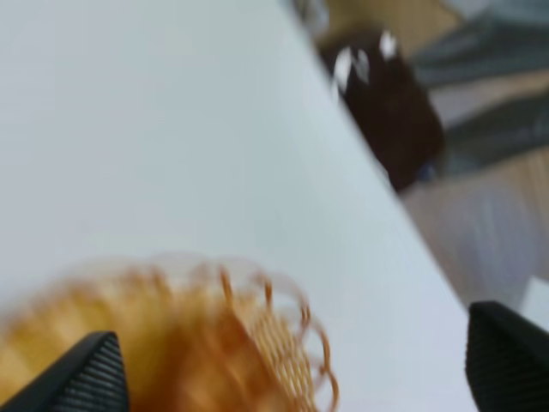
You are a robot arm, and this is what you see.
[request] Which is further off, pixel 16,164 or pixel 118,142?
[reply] Pixel 118,142
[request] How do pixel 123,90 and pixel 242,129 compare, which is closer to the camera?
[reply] Pixel 123,90
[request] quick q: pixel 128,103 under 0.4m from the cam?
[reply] Yes
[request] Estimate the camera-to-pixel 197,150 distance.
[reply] 0.300m
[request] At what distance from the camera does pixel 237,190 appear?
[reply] 0.311m
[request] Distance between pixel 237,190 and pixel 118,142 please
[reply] 0.075m
